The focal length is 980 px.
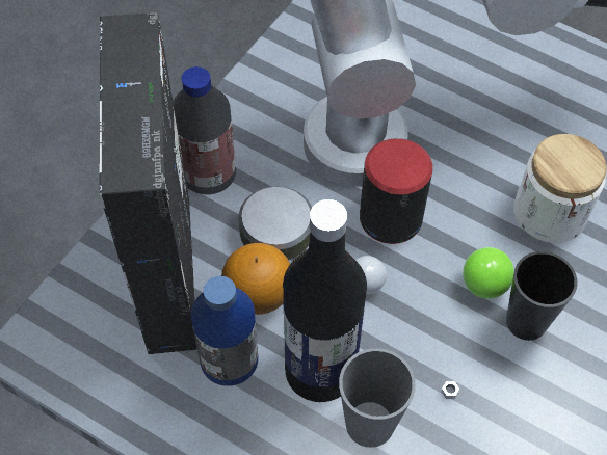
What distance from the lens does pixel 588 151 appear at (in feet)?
3.497

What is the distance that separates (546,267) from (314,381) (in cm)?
27.3

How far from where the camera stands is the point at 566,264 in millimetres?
997

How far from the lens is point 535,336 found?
1.047 m

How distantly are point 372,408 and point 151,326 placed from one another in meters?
0.242

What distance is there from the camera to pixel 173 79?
213.1 centimetres

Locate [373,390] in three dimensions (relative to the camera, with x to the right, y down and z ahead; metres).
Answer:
(0.072, 0.166, 0.995)

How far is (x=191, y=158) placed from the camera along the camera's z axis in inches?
43.33

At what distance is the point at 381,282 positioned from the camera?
1063 mm

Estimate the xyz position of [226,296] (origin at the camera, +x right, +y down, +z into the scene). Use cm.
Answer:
(-7.2, 6.4, 91.2)

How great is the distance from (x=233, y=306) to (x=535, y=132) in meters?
0.496

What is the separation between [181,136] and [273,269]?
18.2 centimetres

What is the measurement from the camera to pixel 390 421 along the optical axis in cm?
91.2

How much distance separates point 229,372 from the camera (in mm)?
1000

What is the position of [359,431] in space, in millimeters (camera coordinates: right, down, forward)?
(54, 199, 952)

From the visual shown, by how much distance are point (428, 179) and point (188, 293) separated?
0.281 metres

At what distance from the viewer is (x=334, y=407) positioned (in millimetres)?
1017
